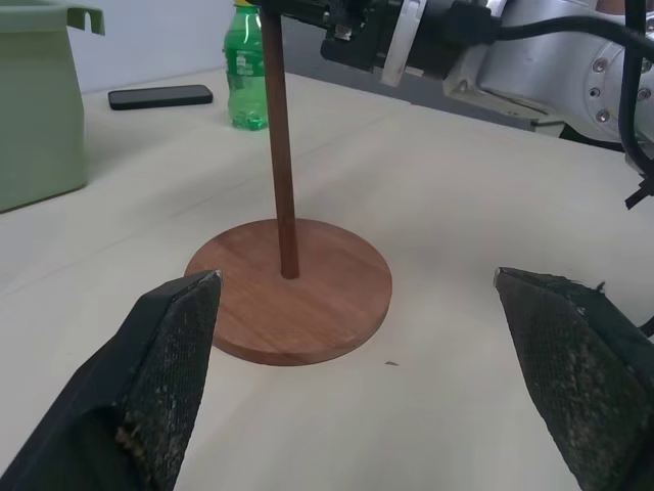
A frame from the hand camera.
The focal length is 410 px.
Estimate depth: point (410, 299). [millimeters] Just the number. 278
Based on this photo, what's the distance between point (367, 306) and point (257, 462) (millimeters)? Just the number. 111
how far between point (336, 400) and point (410, 299)
[millimeters] Just the number. 96
what is distance of point (127, 88) to the camera
[millimeters] Just the number. 666
